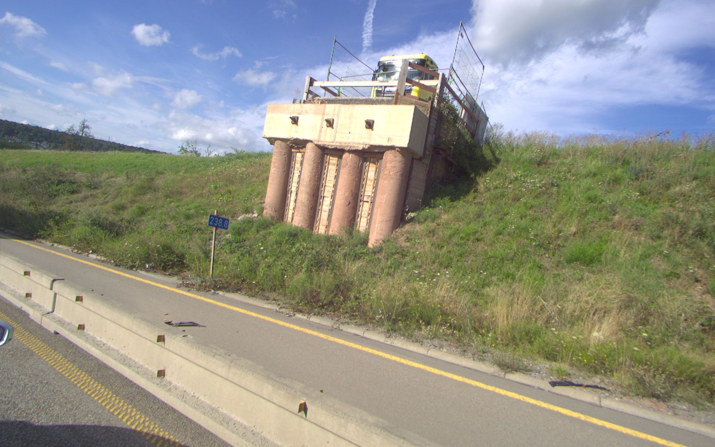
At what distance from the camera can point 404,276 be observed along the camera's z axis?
7965mm

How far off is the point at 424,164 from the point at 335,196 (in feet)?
10.3

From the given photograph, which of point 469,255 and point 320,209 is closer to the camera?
point 469,255

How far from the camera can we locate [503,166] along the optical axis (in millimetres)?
13916

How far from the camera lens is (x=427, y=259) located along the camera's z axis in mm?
9872

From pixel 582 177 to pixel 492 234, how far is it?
4468 mm

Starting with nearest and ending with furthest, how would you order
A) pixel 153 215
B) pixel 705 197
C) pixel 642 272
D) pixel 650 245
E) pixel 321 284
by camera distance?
pixel 321 284 < pixel 642 272 < pixel 650 245 < pixel 705 197 < pixel 153 215

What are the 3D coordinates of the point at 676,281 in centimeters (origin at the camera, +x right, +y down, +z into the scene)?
(674, 99, 781)

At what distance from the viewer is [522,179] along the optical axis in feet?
41.0

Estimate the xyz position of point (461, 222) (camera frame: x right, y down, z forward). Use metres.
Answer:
(3.13, -0.32, 11.20)

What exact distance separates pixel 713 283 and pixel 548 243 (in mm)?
3150

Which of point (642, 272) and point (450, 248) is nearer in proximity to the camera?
point (642, 272)

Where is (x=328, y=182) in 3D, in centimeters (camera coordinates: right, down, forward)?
(-107, -172, 1284)

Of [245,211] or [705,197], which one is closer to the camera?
[705,197]

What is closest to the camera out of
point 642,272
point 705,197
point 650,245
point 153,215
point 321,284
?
point 321,284

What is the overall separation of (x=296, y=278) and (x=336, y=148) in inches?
241

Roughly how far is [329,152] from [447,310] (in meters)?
7.65

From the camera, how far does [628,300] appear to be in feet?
20.6

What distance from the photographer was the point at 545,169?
13.0 metres

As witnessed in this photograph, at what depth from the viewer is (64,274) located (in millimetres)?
6939

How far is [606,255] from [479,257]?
287cm

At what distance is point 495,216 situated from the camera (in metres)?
11.0

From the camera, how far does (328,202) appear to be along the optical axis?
12837mm
